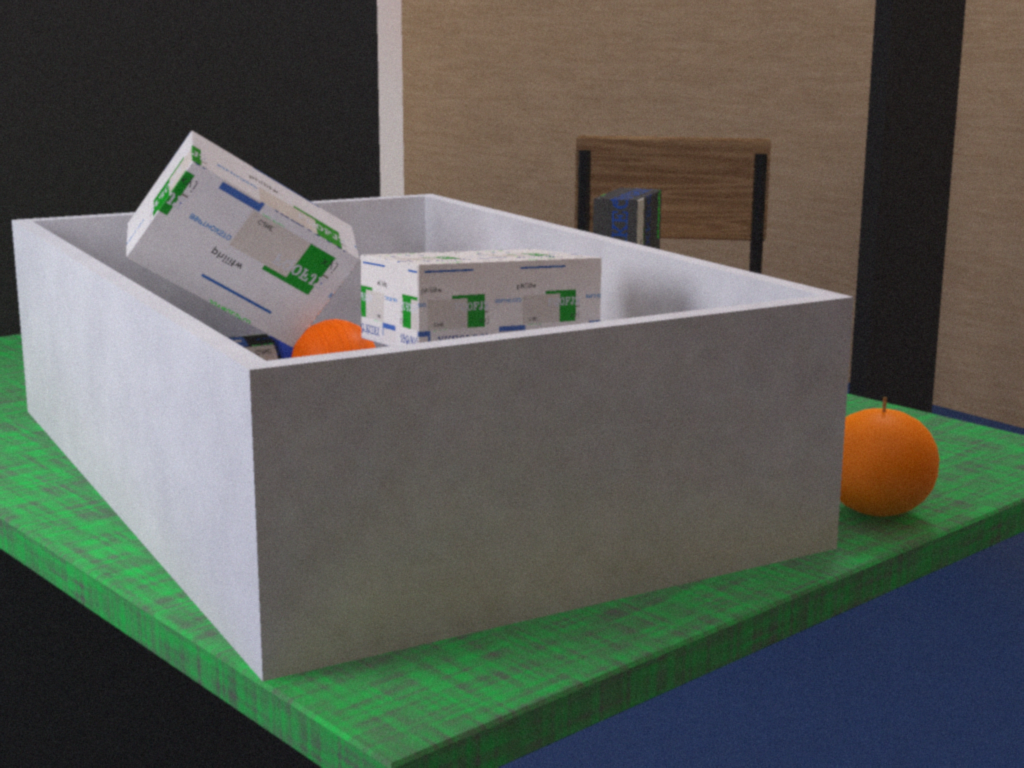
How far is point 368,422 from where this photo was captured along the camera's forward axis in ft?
2.450

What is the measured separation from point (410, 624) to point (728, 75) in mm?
4095

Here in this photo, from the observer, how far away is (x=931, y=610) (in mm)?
2727

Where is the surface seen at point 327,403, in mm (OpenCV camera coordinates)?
(-95, 10, 733)

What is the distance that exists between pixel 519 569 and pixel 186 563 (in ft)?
0.669

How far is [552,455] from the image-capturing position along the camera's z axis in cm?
81.0

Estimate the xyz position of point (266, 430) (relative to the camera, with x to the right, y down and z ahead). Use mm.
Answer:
(-125, 24, 719)

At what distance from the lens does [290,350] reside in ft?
4.153

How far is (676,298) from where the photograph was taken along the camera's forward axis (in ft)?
3.418

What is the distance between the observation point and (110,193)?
5.232ft

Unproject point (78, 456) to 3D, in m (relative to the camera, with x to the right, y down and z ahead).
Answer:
(-0.333, 0.056, 1.090)

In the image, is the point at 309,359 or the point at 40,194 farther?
the point at 40,194

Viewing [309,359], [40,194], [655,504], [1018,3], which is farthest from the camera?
[1018,3]

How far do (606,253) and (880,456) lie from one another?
280mm

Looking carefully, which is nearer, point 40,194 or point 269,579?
point 269,579

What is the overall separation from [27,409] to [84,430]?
230mm

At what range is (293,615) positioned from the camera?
2.462 ft

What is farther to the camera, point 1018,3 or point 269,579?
point 1018,3

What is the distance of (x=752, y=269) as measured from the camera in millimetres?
3098

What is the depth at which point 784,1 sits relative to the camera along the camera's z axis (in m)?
4.408

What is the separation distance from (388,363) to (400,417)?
0.102 feet

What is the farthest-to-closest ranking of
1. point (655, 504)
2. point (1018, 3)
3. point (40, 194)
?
point (1018, 3), point (40, 194), point (655, 504)
